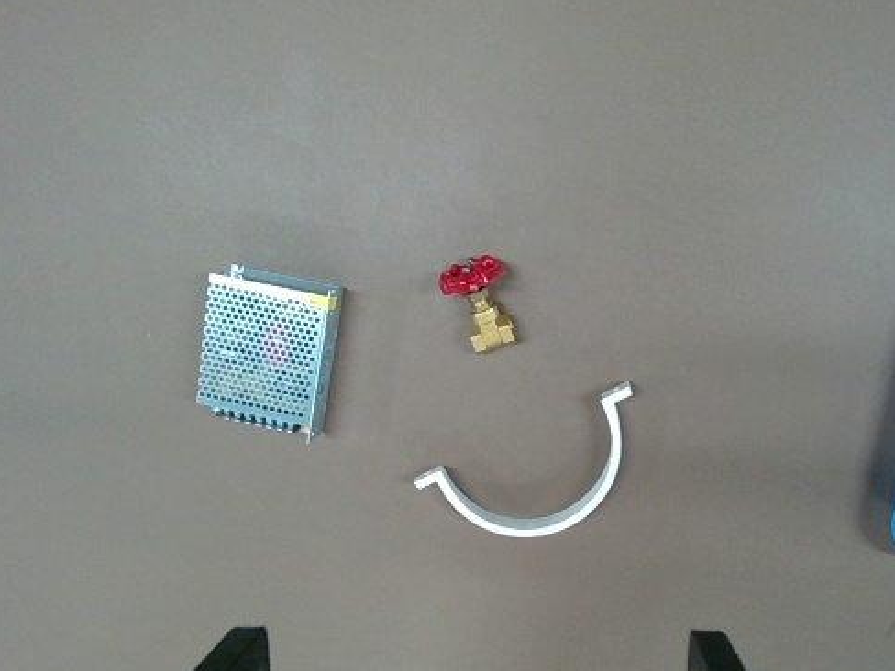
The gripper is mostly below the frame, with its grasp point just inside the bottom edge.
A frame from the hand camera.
Query: What is the remaining forward travel for the fingers to reach the white curved clip at <527, 528> in cm?
Result: 44.0cm
Query: Need the left-right offset of the white curved clip at <527, 528> wrt the fingertips. (Unit: cm)
Result: 1.3cm to the right
